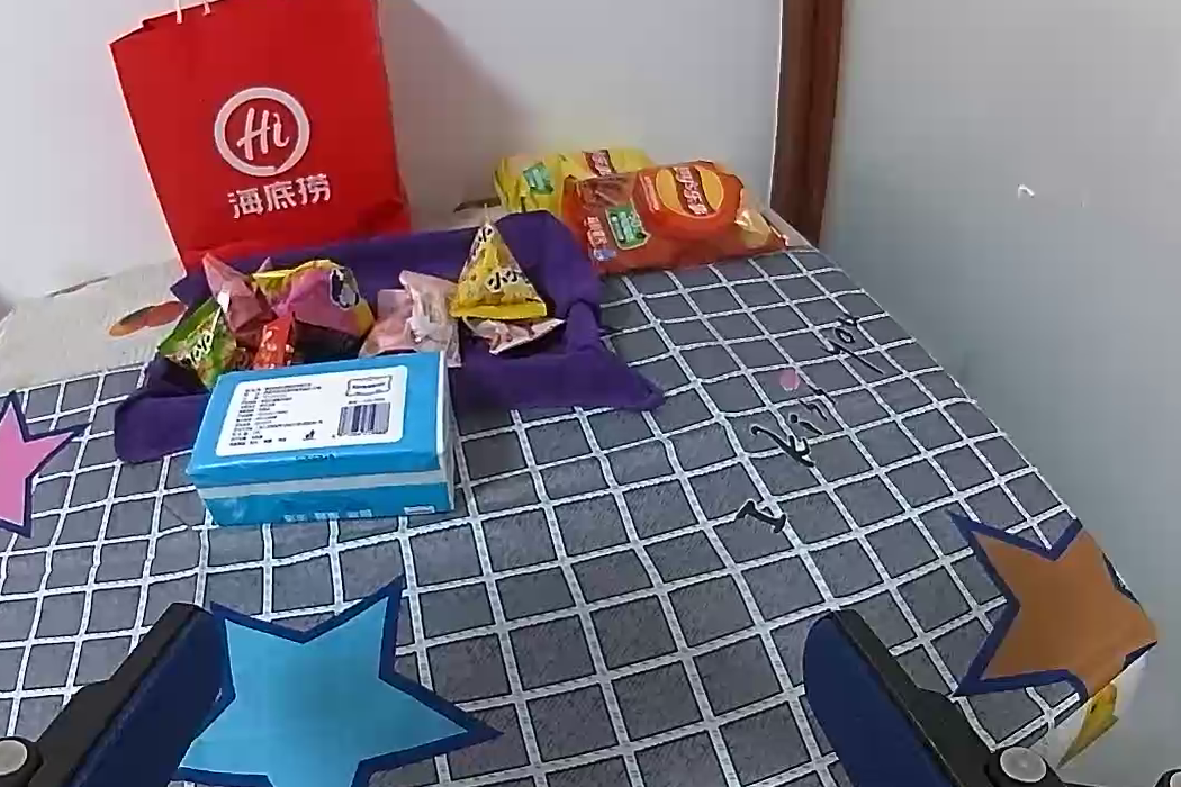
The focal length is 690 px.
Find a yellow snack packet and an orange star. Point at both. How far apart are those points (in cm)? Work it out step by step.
Yellow snack packet: pixel (490, 286), depth ≈ 50.3 cm
Orange star: pixel (1072, 621), depth ≈ 29.2 cm
Gap across the image ≈ 40.4 cm
Depth gap = 50.3 - 29.2 = 21.1 cm
Distance = sqrt(gap across the image^2 + depth gap^2) = sqrt(40.4^2 + 21.1^2) = 45.6 cm
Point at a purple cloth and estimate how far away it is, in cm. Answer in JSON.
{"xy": [571, 367], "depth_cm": 45.8}
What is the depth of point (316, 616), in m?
0.36
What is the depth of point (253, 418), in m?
0.40
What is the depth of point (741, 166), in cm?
79.4
